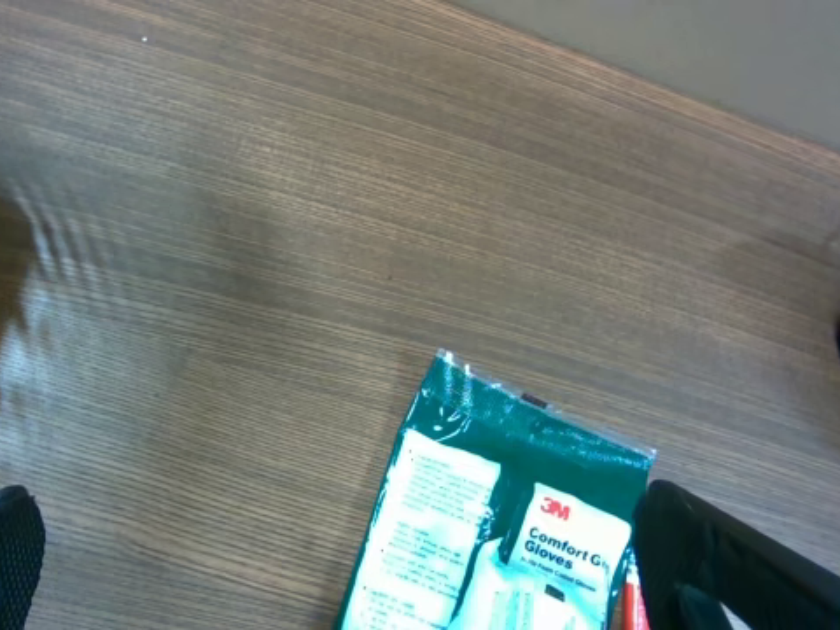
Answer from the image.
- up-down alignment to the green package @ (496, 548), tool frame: 15.5 centimetres down.
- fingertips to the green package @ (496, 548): 21.8 centimetres.
